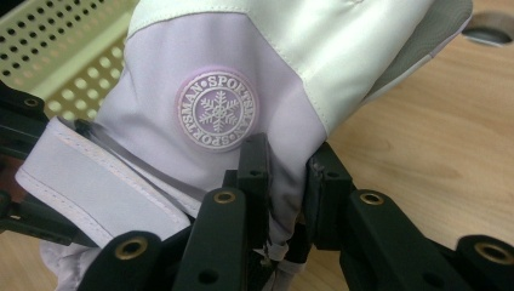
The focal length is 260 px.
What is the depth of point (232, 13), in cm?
8.1
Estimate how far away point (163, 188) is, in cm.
9.4
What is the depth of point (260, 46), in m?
0.087
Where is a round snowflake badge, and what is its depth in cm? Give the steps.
Location: (216, 100)
Edges: (217, 70), (217, 149)
Apparent size = 149 − 70 = 79 px
Physical size ≈ 2.8 cm
Distance from the camera = focal length × physical size ÷ apparent size = 260 × 2.8 ÷ 79 = 9.2 cm
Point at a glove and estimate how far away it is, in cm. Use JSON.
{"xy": [243, 68], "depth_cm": 8.8}
